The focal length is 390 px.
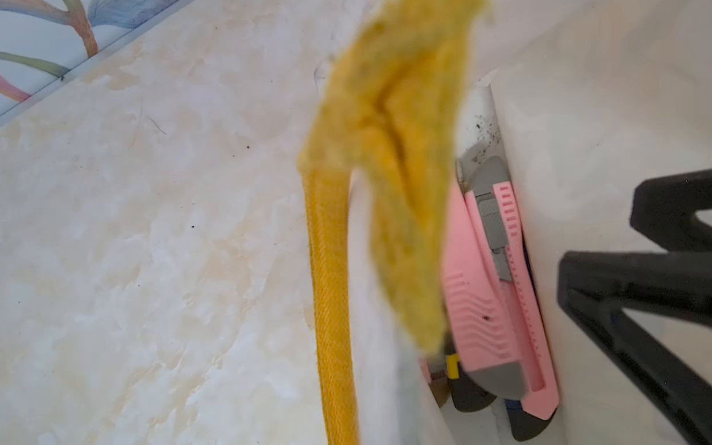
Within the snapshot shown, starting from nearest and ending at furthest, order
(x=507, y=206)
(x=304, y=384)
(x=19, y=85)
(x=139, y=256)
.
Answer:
(x=507, y=206), (x=304, y=384), (x=139, y=256), (x=19, y=85)

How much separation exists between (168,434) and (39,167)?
225mm

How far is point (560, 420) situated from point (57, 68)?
473 mm

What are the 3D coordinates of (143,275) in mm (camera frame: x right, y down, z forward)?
(-161, 39, 315)

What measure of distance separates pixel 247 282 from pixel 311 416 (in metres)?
0.10

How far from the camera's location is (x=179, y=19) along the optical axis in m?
0.34

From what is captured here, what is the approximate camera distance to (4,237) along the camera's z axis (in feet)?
1.11

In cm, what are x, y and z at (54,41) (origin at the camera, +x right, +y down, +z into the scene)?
(-24.0, -13.7, 34.0)

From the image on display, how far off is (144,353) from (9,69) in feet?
0.80

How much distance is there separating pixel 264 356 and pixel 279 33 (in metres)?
0.24

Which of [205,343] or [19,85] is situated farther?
[19,85]

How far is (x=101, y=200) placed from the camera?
1.079 feet

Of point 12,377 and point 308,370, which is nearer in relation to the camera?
point 308,370

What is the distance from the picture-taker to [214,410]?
0.29 metres

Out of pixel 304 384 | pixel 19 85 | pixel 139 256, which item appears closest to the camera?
pixel 304 384

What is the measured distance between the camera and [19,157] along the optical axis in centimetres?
34.5

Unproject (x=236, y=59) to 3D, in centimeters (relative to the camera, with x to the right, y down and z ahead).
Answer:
(-9.4, -12.3, 32.5)

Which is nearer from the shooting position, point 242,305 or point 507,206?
point 507,206

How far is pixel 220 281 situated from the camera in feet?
1.00

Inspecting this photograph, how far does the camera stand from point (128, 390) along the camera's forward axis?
1.002 ft

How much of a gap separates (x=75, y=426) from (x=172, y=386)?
79 mm

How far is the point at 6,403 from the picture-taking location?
0.32 m

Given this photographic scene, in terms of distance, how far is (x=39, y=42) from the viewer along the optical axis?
336mm
